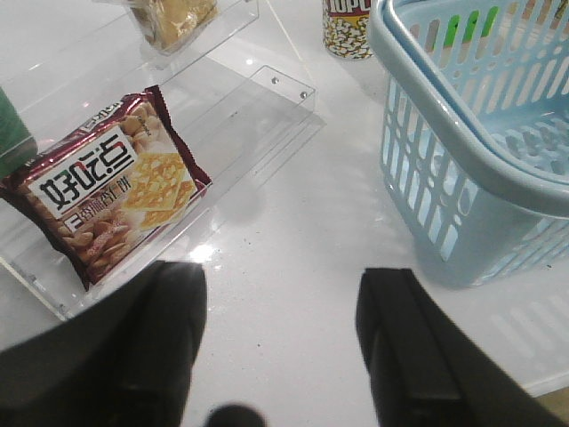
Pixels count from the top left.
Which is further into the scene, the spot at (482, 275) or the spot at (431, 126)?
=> the spot at (482, 275)
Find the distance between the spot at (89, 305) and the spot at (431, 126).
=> 32.0 centimetres
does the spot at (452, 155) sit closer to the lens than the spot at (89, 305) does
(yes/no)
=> yes
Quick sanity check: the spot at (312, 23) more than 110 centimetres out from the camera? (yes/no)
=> no
